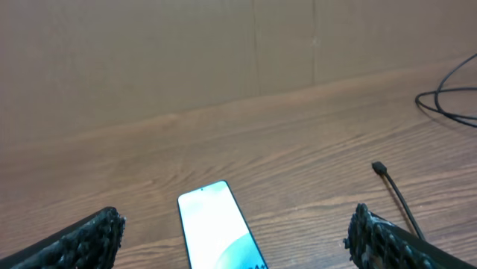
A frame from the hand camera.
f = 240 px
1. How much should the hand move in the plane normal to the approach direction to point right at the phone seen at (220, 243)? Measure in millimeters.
20 millimeters to the left, 158 millimeters down
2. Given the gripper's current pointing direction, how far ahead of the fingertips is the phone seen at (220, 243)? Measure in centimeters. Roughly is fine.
about 12 centimeters
